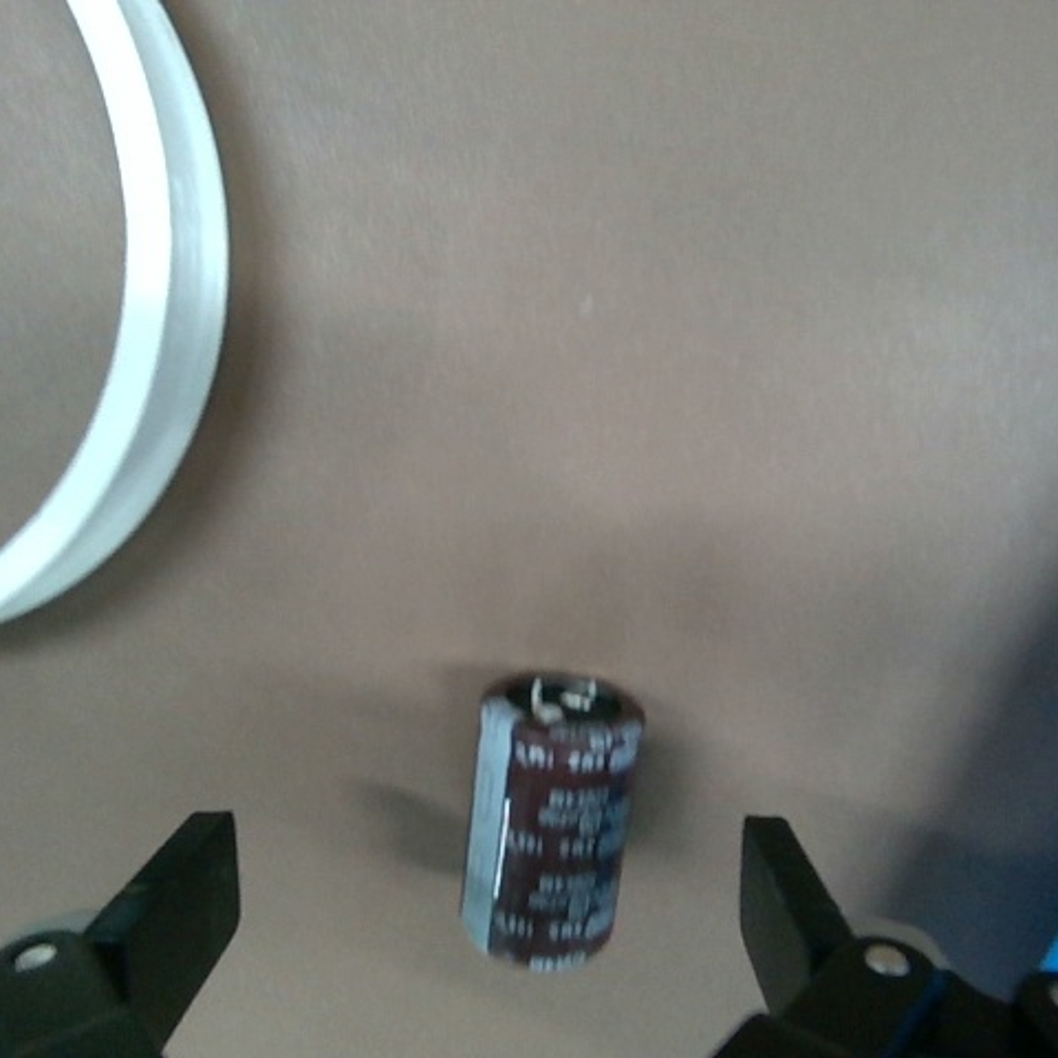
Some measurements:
Locate a capacitor and estimate the distance from the camera (centimeters).
=> (556,821), 14.7 cm
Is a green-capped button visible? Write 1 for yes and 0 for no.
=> 0
